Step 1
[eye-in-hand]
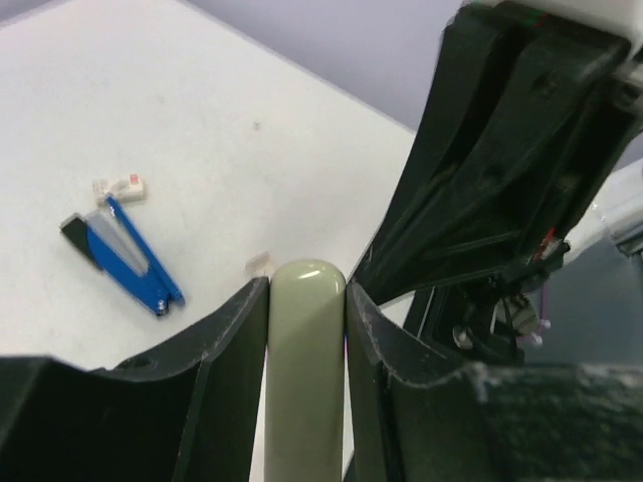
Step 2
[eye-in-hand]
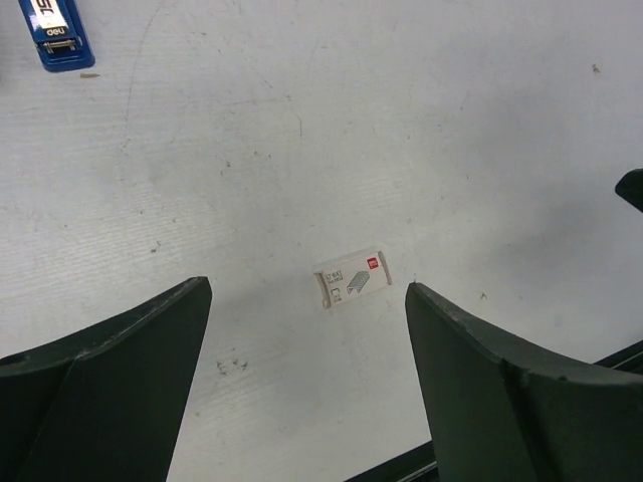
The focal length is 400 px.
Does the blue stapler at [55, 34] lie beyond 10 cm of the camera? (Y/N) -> Y
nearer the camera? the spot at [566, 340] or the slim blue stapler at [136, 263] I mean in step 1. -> the slim blue stapler at [136, 263]
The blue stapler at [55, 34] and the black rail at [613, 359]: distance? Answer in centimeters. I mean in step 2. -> 57.8 cm
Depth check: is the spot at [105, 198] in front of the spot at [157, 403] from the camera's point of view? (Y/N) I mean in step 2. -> N
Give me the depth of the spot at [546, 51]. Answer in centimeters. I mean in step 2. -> 43.0 cm
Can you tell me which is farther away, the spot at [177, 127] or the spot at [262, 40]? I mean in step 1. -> the spot at [262, 40]
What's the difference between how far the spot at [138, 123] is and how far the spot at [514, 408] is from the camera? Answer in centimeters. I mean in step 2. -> 22.0 cm
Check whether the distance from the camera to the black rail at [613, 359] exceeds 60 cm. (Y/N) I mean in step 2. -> N
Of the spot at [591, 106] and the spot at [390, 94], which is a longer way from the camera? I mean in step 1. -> the spot at [390, 94]
